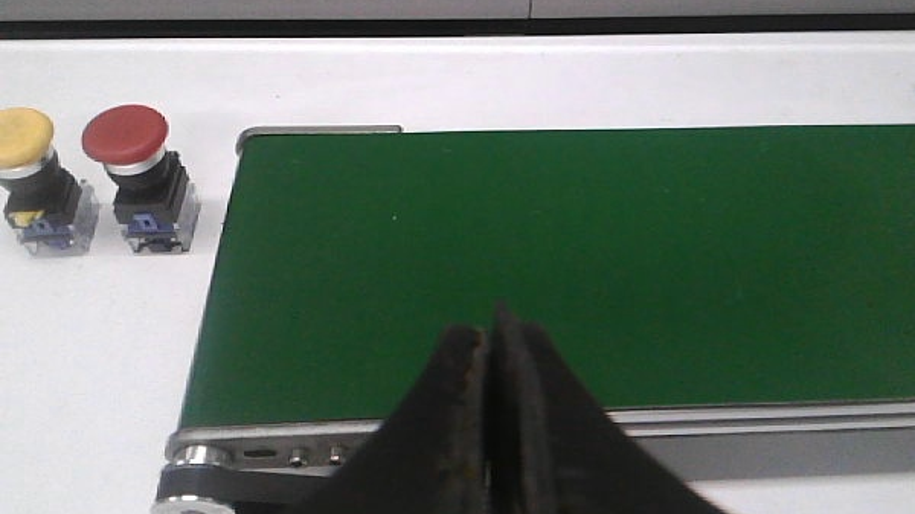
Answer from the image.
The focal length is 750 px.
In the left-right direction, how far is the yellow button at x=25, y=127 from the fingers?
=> left by 0.213 meters
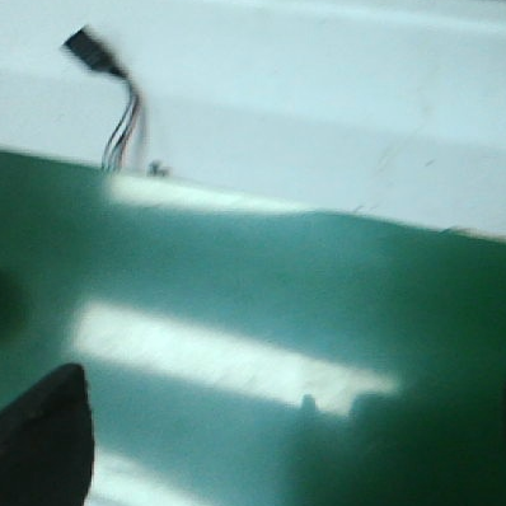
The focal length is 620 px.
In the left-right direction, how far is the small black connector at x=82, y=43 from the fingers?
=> left by 0.128 meters
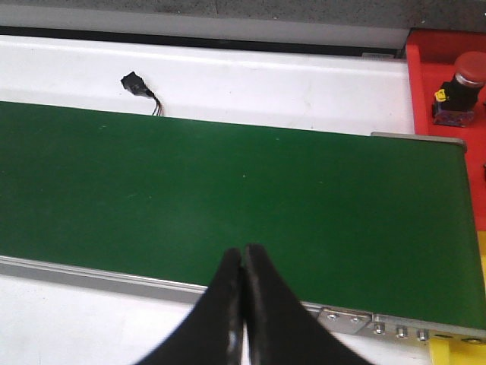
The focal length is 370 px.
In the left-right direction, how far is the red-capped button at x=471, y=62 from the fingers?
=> right by 0.214 meters
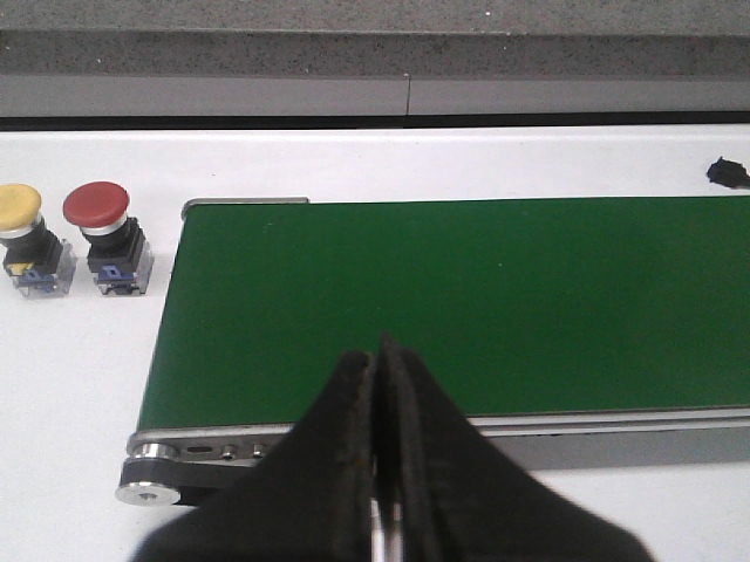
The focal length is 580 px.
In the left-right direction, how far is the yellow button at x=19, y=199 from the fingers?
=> left by 0.212 meters
